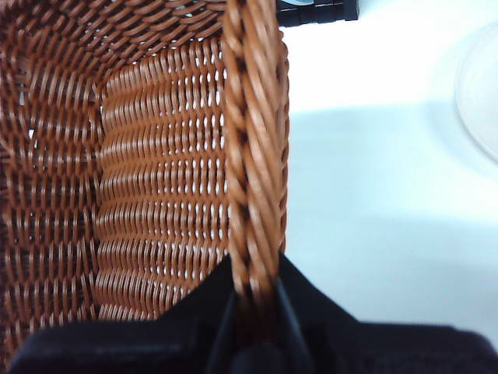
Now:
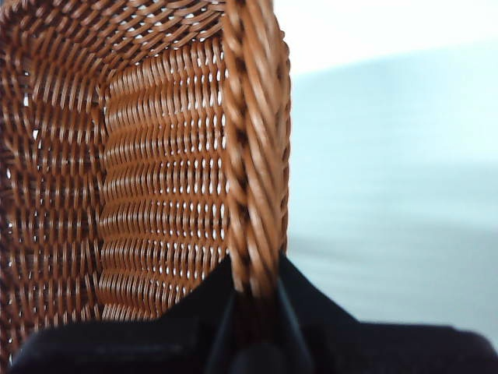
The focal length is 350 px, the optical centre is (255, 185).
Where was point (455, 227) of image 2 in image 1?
[328, 234]
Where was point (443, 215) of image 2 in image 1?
[321, 225]
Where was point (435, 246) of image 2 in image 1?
[314, 247]
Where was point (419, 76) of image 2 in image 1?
[312, 123]
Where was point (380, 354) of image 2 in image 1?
on the gripper
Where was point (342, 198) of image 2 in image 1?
hidden
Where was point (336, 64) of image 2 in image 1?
hidden
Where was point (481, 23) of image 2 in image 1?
[356, 89]
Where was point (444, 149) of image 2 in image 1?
[325, 177]
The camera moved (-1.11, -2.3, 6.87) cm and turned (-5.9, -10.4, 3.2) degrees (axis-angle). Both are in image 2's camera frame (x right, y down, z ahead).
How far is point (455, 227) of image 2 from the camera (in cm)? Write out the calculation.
In image 1: (328, 234)
Lens distortion: small
With the camera's turn undone = (328, 234) rotated by (5.9, 10.4, -3.2) degrees = (399, 193)
Parallax in x = 399 - 455 = -56 px
Pixels from centre = 399 - 255 = 144 px
Depth = (focal length * move right - pixels from centre * move ahead) / parallax = (350 * (-1.11) - 144 * 6.87) / (-56) = (-388.5 - 989.28) / (-56) = -1377.78 / (-56) = 24.6 cm
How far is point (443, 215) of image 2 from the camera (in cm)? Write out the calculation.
In image 1: (321, 225)
Lens distortion: small
With the camera's turn undone = (321, 225) rotated by (5.9, 10.4, -3.2) degrees = (391, 184)
Parallax in x = 391 - 443 = -52 px
Pixels from centre = 391 - 255 = 136 px
Depth = (focal length * move right - pixels from centre * move ahead) / parallax = (350 * (-1.11) - 136 * 6.87) / (-52) = (-388.5 - 934.32) / (-52) = -1322.82 / (-52) = 25.4 cm
